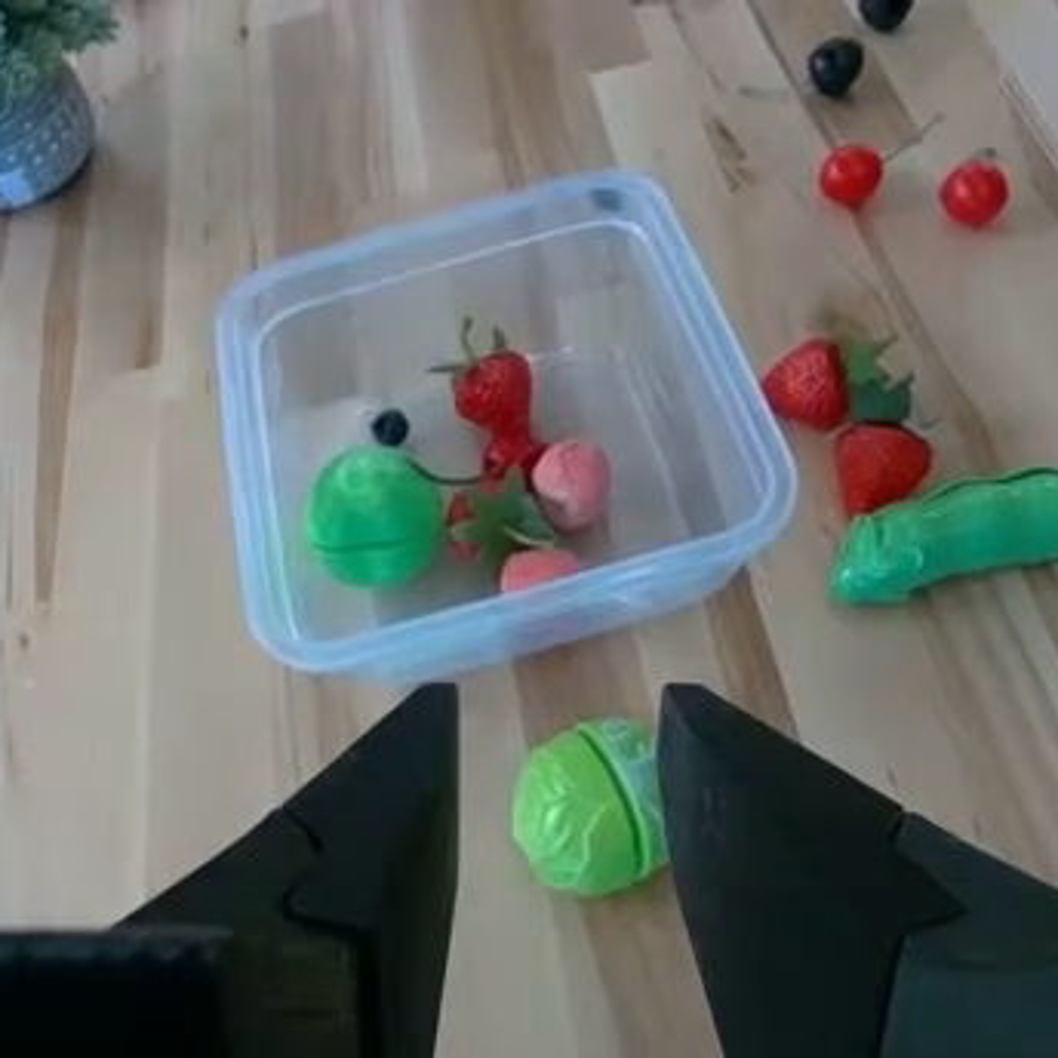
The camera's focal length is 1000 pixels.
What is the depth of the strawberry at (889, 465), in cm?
32.6
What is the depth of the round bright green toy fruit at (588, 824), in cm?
29.2
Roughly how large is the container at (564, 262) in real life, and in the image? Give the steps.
Real size ≈ 17.9 cm
Opposite edges: (231, 504), (747, 360)
Size in pixels = sqrt((747 - 231)^2 + (504 - 360)^2) = 536 px
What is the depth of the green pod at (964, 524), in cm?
32.6
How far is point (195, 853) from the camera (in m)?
0.340
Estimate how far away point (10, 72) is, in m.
0.450
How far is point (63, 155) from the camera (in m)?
0.521
